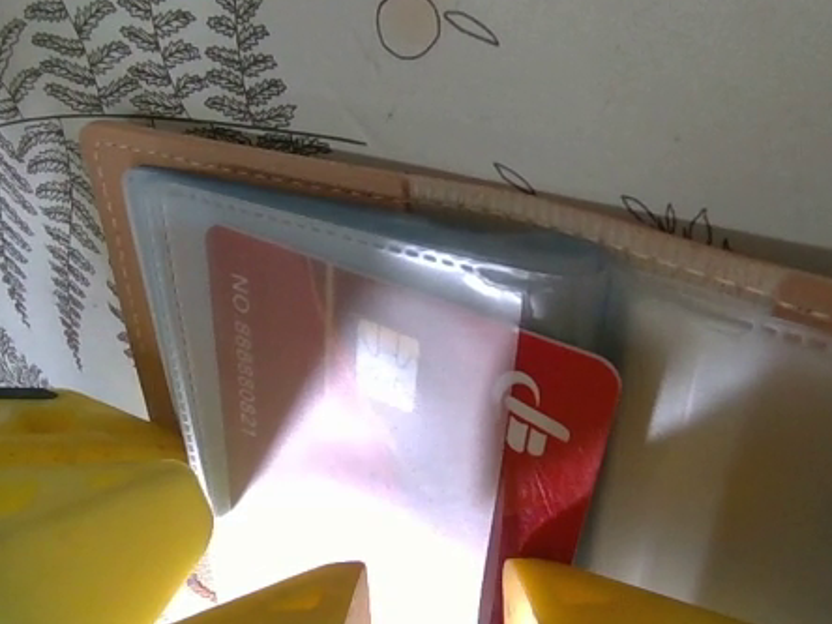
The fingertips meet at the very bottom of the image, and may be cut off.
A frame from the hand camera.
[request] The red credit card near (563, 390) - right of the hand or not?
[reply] Yes
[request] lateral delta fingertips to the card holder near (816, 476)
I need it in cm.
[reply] Right 3.7 centimeters
